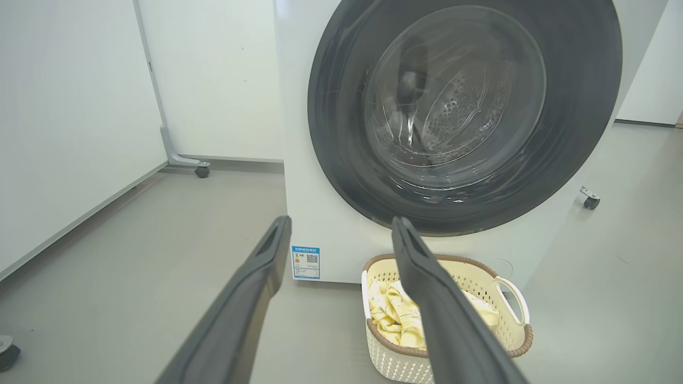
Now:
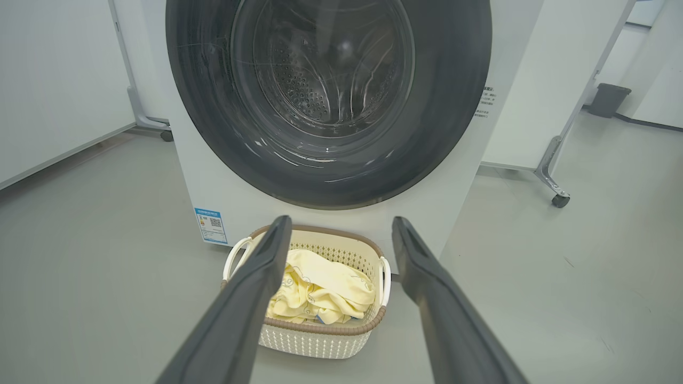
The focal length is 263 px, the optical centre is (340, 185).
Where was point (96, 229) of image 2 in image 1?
[170, 278]
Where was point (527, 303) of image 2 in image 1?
[607, 303]
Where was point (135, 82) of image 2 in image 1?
[166, 121]
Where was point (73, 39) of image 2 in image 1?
[113, 81]
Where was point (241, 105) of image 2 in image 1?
[365, 144]
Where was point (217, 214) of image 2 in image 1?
[316, 250]
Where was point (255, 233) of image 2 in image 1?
[367, 266]
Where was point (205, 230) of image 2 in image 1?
[298, 267]
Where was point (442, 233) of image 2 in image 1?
[542, 247]
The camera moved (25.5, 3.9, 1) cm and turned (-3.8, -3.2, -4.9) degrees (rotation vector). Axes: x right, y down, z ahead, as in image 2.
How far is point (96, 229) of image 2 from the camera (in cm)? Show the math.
Match in image 1: (170, 278)
Lens distortion: too large to triangulate
Depth by eye ≈ 71.8 cm
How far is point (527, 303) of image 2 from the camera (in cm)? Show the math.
Match in image 1: (607, 303)
Lens distortion: too large to triangulate
Depth by eye ≈ 62.7 cm
